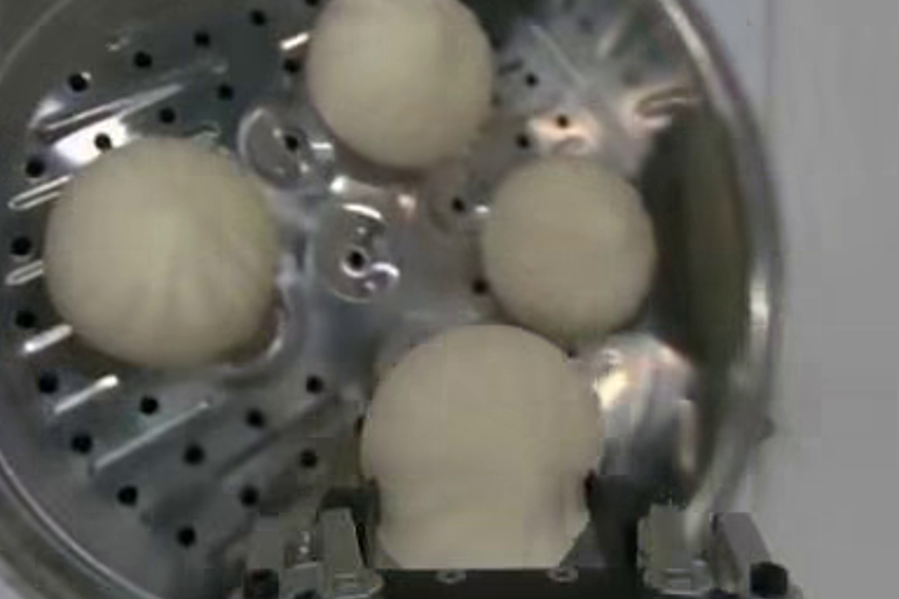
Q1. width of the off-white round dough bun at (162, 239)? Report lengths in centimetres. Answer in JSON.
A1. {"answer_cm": 7}

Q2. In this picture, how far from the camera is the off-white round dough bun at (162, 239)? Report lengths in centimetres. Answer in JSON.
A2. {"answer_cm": 24}

